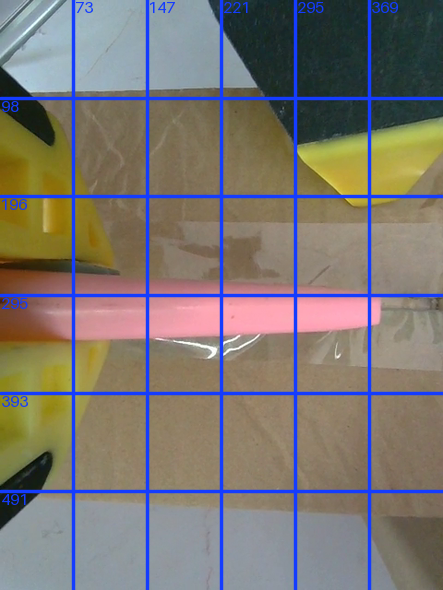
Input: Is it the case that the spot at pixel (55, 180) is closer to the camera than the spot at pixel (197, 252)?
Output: Yes
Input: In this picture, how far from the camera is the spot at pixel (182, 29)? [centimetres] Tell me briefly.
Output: Somewhere near 28.2 cm.
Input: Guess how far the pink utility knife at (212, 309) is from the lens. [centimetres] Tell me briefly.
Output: Around 6.7 cm.
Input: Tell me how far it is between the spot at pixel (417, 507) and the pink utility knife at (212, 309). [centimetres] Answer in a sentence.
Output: I get 9.8 cm.
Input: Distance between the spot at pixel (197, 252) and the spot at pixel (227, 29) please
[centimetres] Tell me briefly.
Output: Just about 5.9 cm.
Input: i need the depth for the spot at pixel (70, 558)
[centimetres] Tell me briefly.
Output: Approximately 28.5 cm.
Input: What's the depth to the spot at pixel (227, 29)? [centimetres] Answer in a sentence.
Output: I'd estimate 7.7 cm.
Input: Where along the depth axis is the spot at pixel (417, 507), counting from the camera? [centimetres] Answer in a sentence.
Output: That's 11.0 cm.
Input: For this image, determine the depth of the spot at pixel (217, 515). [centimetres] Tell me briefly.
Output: About 27.6 cm.
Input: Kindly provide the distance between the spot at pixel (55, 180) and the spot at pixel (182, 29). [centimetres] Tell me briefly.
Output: Estimated: 28.4 cm.
